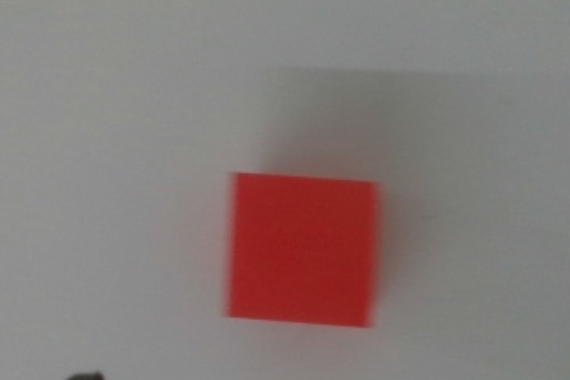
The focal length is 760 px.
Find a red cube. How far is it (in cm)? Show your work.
Pixel: (303, 249)
Edges: (229, 243), (379, 255)
Size in the image = √((379 - 229)² + (255 - 243)²) = 150 px
True size ≈ 5.0 cm
Distance = focal length × true size / size in the image = 760 × 5.0 / 150 = 25.3 cm
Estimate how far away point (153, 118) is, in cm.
30.9
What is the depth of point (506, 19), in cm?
30.7
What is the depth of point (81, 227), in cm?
31.0
